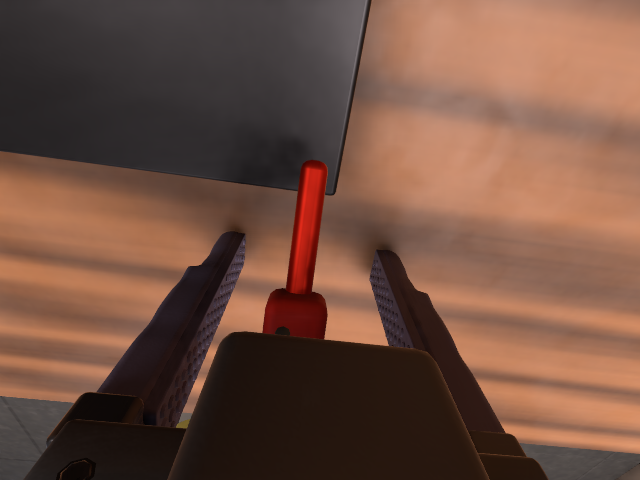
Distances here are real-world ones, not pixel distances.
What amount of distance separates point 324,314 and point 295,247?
0.069 feet

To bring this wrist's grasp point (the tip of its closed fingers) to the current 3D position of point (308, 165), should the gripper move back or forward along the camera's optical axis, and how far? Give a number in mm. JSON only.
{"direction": "back", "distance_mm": 70}

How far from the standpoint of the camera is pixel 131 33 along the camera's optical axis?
101 mm

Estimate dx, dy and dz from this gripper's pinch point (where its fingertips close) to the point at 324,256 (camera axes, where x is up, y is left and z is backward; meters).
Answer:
(0.000, -0.007, -0.002)

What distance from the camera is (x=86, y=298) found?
19.0 cm

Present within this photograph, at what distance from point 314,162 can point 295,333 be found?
0.048 metres

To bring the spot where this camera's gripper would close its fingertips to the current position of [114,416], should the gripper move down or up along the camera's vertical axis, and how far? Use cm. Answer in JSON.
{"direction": "down", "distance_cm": 2.5}

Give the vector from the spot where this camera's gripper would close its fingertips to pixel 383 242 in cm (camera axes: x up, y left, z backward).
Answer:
(0.7, -3.5, 0.3)

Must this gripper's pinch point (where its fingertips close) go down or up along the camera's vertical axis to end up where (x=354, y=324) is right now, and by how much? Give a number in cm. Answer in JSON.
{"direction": "down", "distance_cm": 4.0}

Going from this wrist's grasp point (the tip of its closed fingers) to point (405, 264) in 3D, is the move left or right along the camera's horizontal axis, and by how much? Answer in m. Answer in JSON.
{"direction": "right", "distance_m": 0.048}

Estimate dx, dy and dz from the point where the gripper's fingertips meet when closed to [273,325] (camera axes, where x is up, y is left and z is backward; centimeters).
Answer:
(-1.6, 0.8, 7.3)

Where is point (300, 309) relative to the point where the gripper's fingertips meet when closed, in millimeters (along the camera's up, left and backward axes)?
(-11, 0, 73)

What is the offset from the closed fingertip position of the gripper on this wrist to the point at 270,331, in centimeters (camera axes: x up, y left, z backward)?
(-1.7, 0.9, 7.2)

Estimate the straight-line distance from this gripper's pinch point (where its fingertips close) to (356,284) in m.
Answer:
0.031

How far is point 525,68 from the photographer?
121mm

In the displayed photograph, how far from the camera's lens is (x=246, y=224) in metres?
0.161

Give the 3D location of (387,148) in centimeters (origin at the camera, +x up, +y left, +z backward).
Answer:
(3.7, -2.7, -13.8)

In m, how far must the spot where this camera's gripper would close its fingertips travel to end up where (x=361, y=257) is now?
0.026

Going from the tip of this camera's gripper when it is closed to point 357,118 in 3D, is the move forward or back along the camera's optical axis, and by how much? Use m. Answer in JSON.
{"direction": "back", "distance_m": 0.036}
